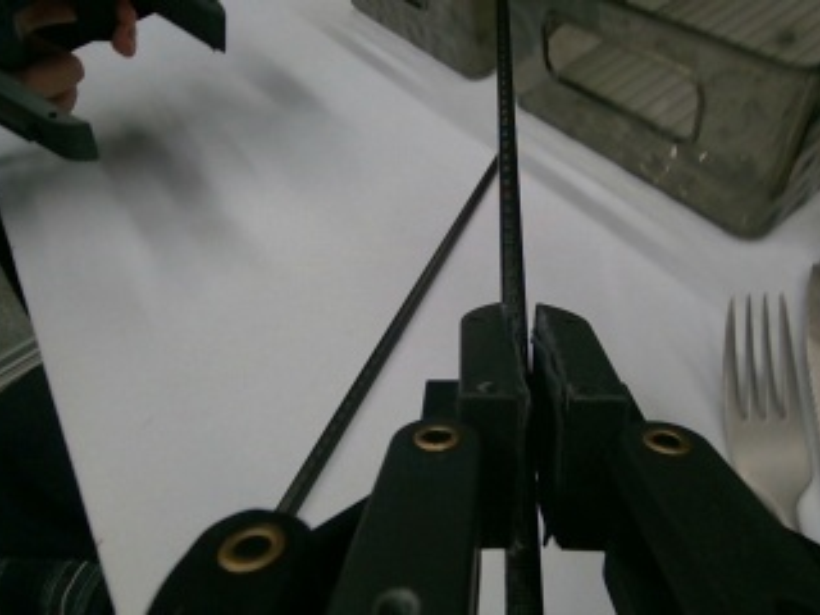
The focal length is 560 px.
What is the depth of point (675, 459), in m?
0.064
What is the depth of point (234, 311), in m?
0.254
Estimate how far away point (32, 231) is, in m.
0.319
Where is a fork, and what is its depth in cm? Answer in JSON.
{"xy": [764, 401], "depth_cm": 18.4}
